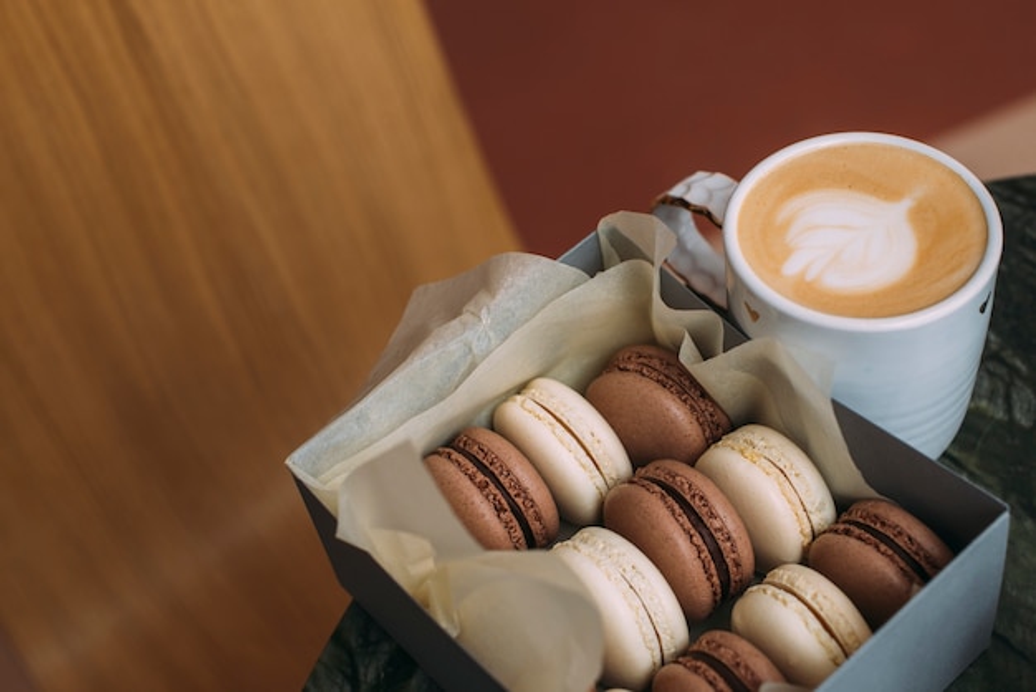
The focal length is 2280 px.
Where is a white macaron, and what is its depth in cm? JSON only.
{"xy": [770, 492], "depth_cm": 69.3}
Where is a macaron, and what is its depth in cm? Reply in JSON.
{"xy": [684, 533], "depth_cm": 69.0}
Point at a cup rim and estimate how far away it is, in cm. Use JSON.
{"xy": [843, 320], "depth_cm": 68.8}
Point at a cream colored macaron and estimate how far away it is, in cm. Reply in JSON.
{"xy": [800, 623], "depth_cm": 66.0}
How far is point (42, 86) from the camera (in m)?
0.853
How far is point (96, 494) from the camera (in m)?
0.909
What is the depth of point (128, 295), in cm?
89.7
